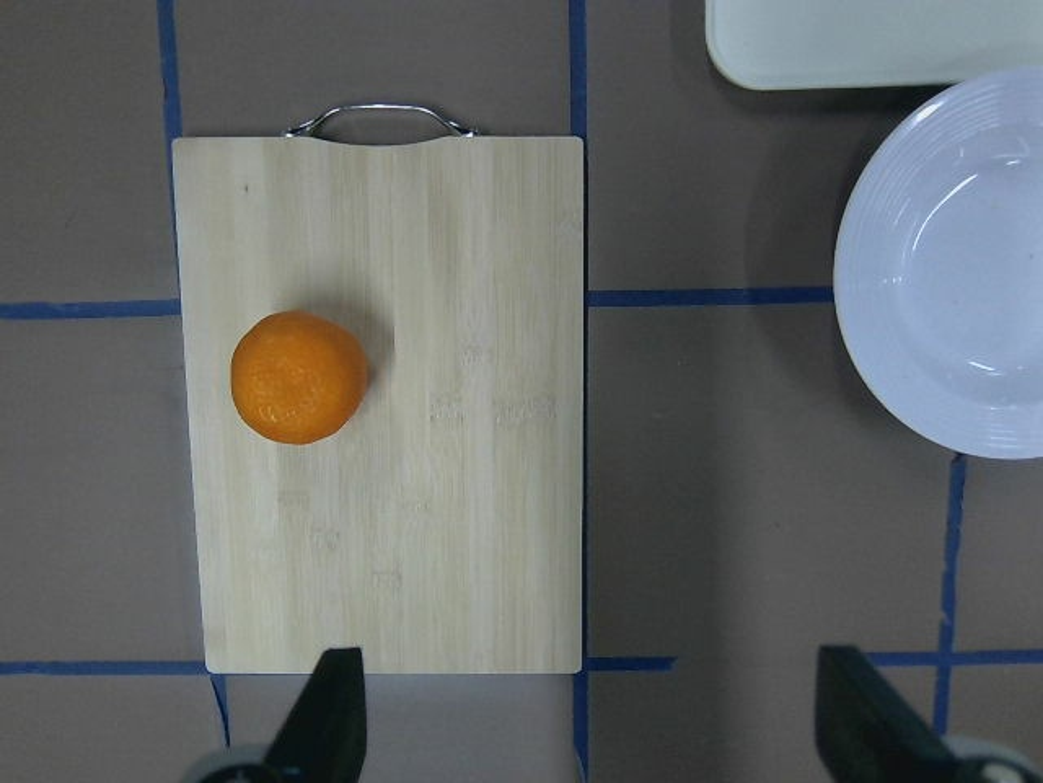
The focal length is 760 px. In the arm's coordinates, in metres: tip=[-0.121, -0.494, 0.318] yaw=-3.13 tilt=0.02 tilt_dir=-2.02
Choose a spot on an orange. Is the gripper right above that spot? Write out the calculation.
Orange: pixel (299, 366)
Spot straight below the gripper: (546, 439)
Error right in the image ≈ -0.130 m
Error up in the image ≈ 0.053 m
Image right, in the arm's axes = (cos(yaw), sin(yaw)) = (cos(-3.13), sin(-3.13)) = (-1.000, -0.012)
Image up, in the arm's axes = (-sin(yaw), cos(yaw)) = (0.012, -1.000)
Move = error right × image right + error up × image up = -0.130 × (-1.000, -0.012) + 0.053 × (0.012, -1.000) = (0.131, -0.051) m
Goal = tip + move = (-0.121, -0.494) + (0.131, -0.051) = (0.010, -0.545) m
Distance to move = √(0.131² + (-0.051)²) = 0.141 m
Lined up (within 0.02 m)? 0.141 ≥ 0.02, so no
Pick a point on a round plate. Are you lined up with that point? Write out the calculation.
Round plate: pixel (939, 243)
Spot straight below the gripper: (546, 439)
Error right in the image ≈ 0.238 m
Error up in the image ≈ 0.113 m
Image right, in the arm's axes = (cos(yaw), sin(yaw)) = (cos(-3.13), sin(-3.13)) = (-1.000, -0.012)
Image up, in the arm's axes = (-sin(yaw), cos(yaw)) = (0.012, -1.000)
Move = error right × image right + error up × image up = 0.238 × (-1.000, -0.012) + 0.113 × (0.012, -1.000) = (-0.237, -0.116) m
Goal = tip + move = (-0.121, -0.494) + (-0.237, -0.116) = (-0.358, -0.610) m
Distance to move = √((-0.237)² + (-0.116)²) = 0.264 m
Lined up (within 0.02 m)? 0.264 ≥ 0.02, so no
